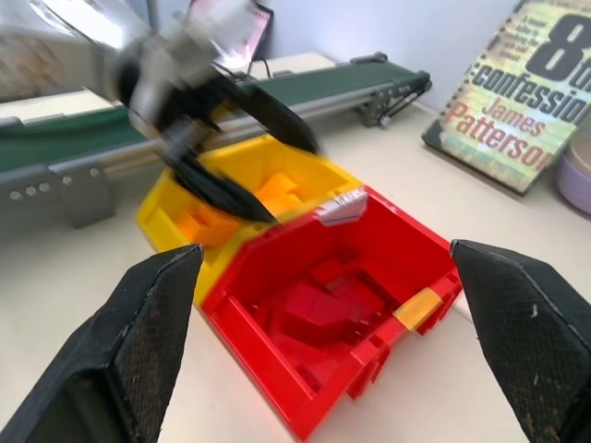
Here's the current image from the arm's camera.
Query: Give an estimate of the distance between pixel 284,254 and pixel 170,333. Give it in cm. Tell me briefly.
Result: Straight-line distance, pixel 284,254 to pixel 170,333: 22.8 cm.
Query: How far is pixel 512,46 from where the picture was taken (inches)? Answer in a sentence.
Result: Pixel 512,46 lies at roughly 21.5 in from the camera.
